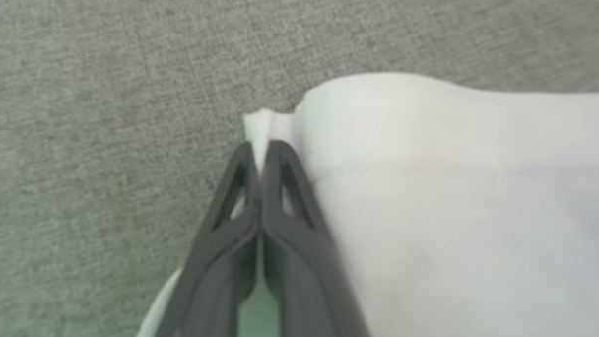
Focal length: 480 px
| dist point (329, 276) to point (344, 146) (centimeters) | 3 |
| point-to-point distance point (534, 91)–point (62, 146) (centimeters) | 10 |
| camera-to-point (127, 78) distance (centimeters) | 10 |
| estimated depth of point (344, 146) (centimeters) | 10 |
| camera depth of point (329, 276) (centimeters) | 7 |
